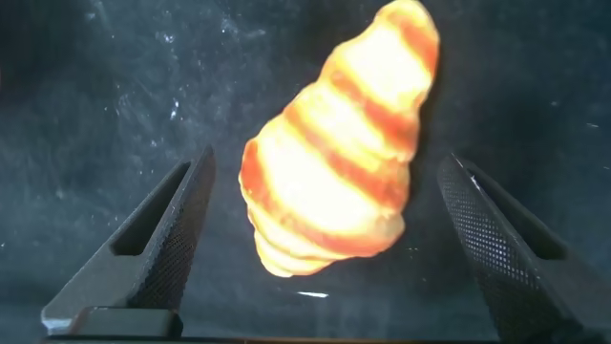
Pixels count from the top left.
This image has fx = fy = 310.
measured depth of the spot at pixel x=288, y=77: 15cm
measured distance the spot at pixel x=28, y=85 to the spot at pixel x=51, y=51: 3cm
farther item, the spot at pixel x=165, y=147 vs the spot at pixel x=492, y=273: The spot at pixel x=165, y=147
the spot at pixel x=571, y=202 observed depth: 16cm
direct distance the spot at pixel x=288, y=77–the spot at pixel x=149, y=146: 9cm
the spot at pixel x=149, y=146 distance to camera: 18cm
